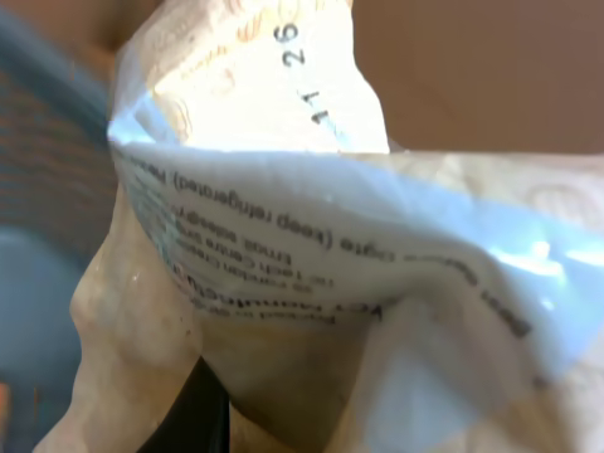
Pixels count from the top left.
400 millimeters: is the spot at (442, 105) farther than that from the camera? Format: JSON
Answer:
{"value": true}
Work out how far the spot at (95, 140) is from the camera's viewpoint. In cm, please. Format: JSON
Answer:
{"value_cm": 27.9}
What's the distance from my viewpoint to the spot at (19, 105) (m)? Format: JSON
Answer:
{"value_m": 0.293}
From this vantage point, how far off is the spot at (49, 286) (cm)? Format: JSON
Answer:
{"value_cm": 42.4}
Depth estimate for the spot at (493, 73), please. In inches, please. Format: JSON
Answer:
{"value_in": 20.0}
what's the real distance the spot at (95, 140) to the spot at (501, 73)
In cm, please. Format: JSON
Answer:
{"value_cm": 46.3}
